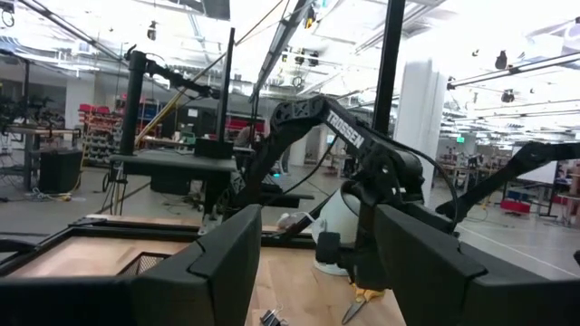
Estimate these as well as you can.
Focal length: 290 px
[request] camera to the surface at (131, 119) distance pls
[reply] Looks like 1.075 metres.
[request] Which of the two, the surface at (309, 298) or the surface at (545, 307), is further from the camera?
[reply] The more distant is the surface at (309, 298).
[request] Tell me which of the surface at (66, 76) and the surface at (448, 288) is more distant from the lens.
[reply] The surface at (66, 76) is farther.
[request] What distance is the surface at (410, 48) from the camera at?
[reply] Somewhere near 3.814 metres.
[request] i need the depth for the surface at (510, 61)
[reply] Maybe 4.289 metres.
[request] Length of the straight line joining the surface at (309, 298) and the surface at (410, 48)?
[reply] About 4.023 metres.
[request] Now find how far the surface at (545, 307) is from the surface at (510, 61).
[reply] They're about 5.536 metres apart.
